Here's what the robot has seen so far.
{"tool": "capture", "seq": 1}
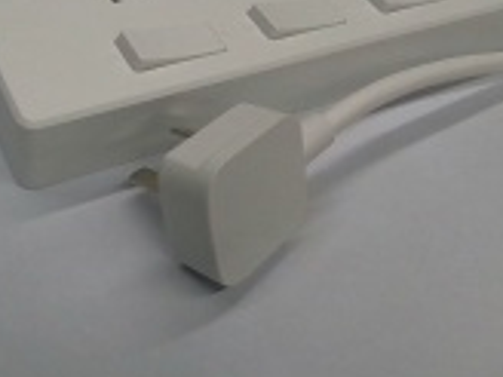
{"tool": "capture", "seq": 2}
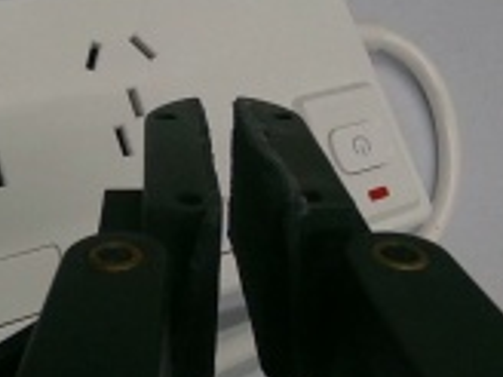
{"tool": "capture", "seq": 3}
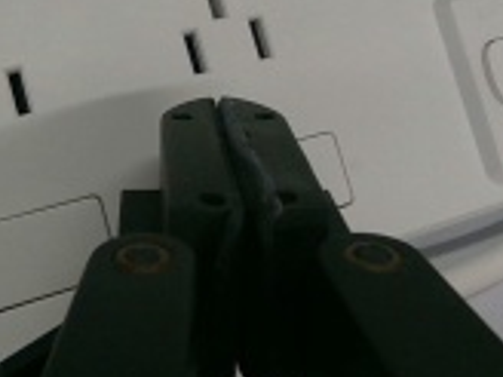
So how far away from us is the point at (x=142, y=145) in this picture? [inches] ~4.4 in.
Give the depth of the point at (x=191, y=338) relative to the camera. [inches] ~2.6 in.
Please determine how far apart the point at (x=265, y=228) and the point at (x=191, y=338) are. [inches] ~0.7 in.
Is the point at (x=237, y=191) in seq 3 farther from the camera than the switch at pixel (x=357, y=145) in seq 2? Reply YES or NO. NO.
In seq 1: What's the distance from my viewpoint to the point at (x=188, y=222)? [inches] ~6.1 in.
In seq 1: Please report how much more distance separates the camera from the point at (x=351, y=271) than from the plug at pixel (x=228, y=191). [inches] ~1.3 in.
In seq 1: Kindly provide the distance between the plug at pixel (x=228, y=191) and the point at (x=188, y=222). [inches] ~0.5 in.
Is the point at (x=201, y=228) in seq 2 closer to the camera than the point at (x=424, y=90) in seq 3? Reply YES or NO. YES.
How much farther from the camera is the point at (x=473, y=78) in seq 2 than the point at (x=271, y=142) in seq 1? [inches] 3.5 in.
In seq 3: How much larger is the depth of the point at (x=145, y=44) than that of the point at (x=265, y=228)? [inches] ~1.3 in.
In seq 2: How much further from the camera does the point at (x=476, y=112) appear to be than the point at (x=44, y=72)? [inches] ~3.5 in.
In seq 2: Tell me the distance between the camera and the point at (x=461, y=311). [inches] ~2.7 in.
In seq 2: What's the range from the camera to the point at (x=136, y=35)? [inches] ~6.7 in.
